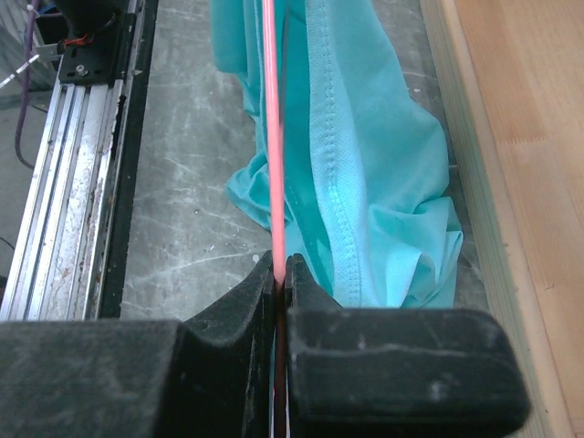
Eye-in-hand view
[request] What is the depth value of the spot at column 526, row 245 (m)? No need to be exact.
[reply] Looks like 0.34 m.
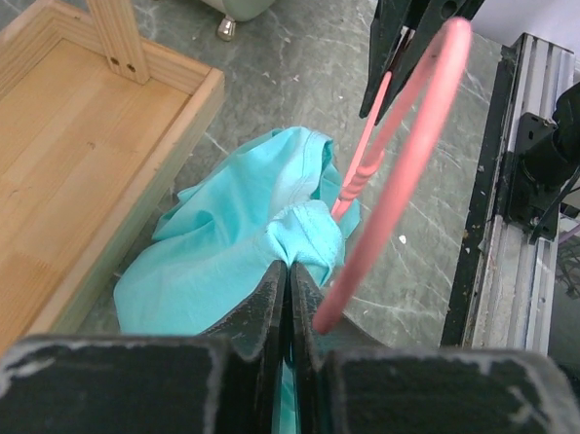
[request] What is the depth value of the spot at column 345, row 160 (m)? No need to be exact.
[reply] Looks like 0.49 m.
